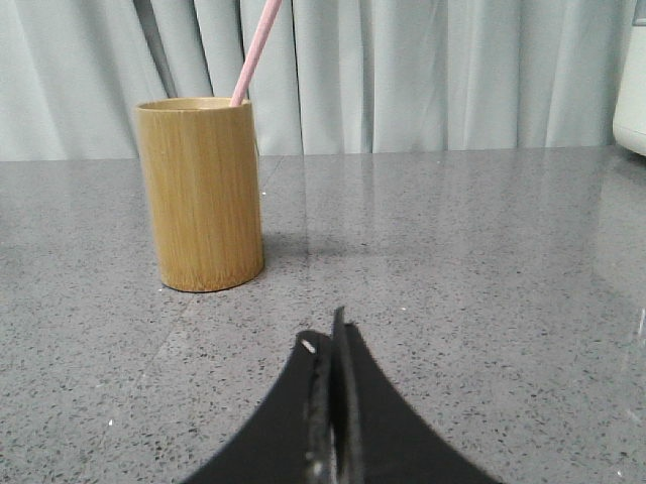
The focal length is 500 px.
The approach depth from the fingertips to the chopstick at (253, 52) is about 24.3cm.
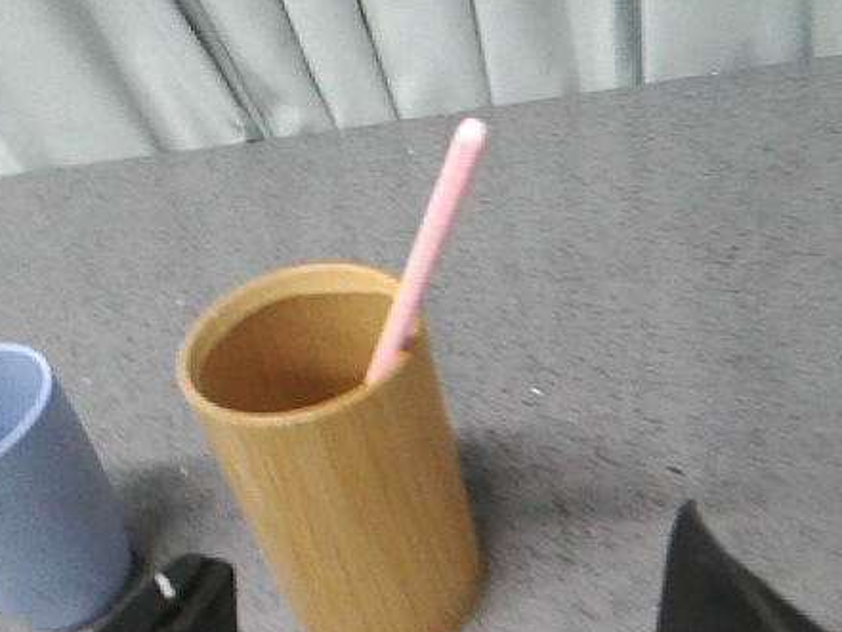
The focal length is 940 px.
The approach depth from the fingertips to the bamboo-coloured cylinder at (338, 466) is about 16.0cm.
